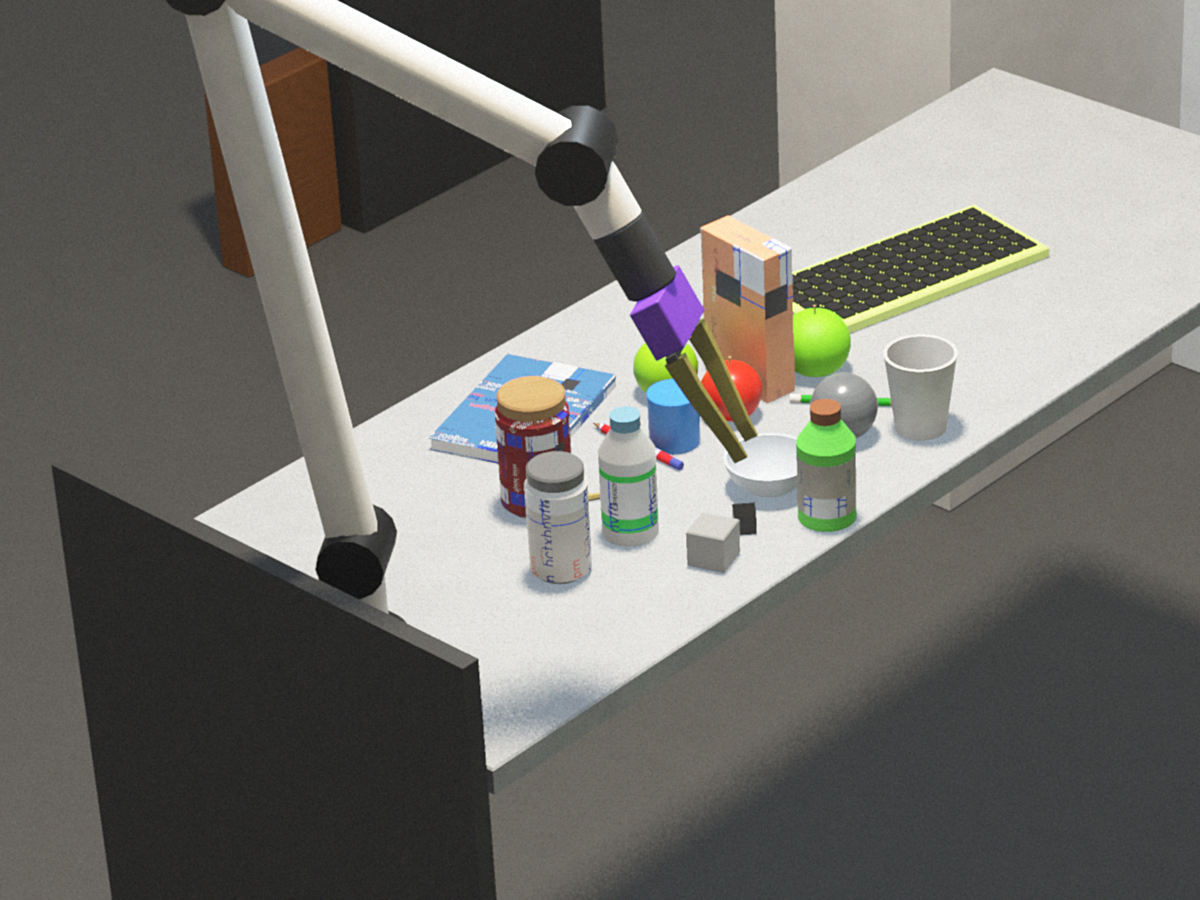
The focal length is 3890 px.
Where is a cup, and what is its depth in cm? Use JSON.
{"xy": [920, 384], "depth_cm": 386.9}
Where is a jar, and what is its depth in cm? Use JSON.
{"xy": [558, 517], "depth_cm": 367.1}
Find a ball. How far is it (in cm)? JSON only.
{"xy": [850, 400], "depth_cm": 387.7}
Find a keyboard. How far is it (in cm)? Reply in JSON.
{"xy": [914, 267], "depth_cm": 419.0}
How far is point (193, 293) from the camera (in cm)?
612.8
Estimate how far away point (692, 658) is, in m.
3.639
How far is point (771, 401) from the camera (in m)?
3.992
